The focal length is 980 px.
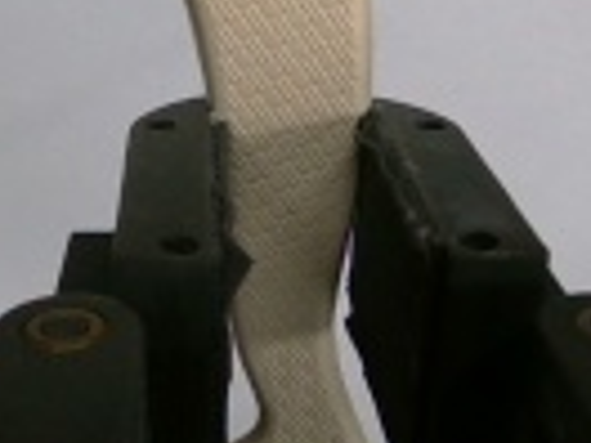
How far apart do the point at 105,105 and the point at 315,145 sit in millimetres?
212

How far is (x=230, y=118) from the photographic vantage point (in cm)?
9.3

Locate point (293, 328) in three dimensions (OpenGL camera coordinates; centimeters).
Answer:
(0.0, -1.1, -10.2)

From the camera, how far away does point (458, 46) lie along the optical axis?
343 mm

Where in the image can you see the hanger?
(293, 33)

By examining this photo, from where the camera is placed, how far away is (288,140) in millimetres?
96

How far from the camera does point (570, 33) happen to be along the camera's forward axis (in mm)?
360

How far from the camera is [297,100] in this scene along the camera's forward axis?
0.309 ft

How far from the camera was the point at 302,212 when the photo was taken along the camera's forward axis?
0.100 meters

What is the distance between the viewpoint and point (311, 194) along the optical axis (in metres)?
0.100

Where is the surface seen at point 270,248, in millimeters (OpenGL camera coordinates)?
(-3, -3, -102)

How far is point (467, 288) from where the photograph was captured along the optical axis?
7.8cm
